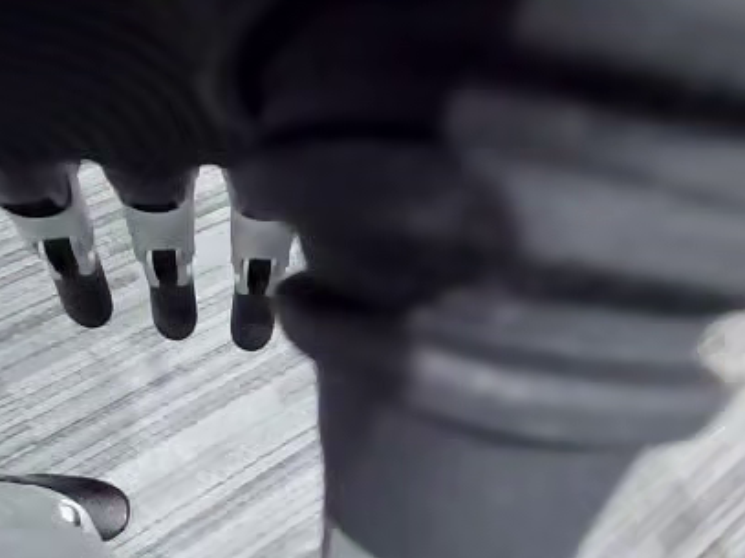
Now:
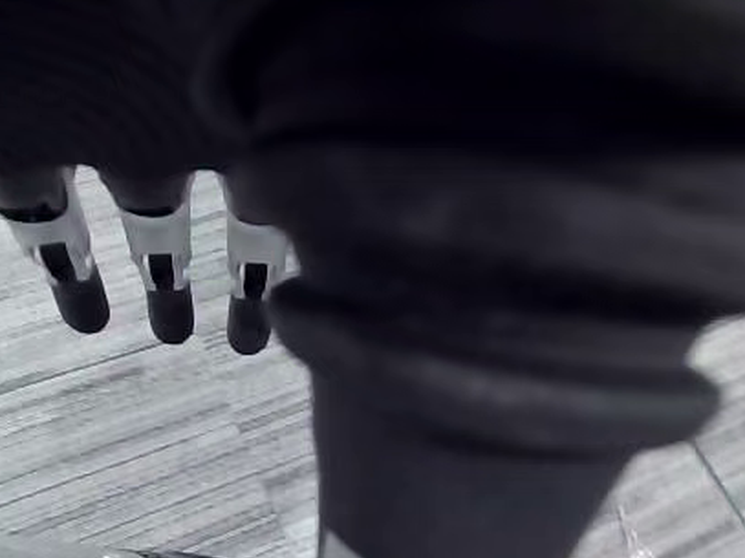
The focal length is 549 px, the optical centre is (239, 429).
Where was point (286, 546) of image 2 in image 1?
[4, 401]
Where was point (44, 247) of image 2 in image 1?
on the gripper
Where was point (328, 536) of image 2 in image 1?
on the gripper
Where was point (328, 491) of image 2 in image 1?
on the gripper
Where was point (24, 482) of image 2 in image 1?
out of view
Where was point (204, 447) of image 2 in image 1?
out of view
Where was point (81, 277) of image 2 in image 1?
on the gripper
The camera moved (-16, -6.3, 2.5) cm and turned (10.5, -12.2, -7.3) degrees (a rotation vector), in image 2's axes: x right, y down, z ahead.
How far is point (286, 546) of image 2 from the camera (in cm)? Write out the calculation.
Match in image 1: (4, 401)
Lens distortion: small
Corrected for the turn = (4, 401) rotated by (-10.5, 12.2, 7.3) degrees = (131, 480)
Shift in x = 131 - 286 = -155 px
Pixels from centre = 131 - 239 = -108 px
Depth = (focal length · move right - pixels from centre · move ahead) / shift = (549 · (-16) - (-108) · 2.5) / (-155) = (-8784 - (-270)) / (-155) = -8514 / (-155) = 54.9 cm
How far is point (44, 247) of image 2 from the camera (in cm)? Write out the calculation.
Match in image 1: it moves with the camera, so can't triangulate
Depth ≈ 14.4 cm
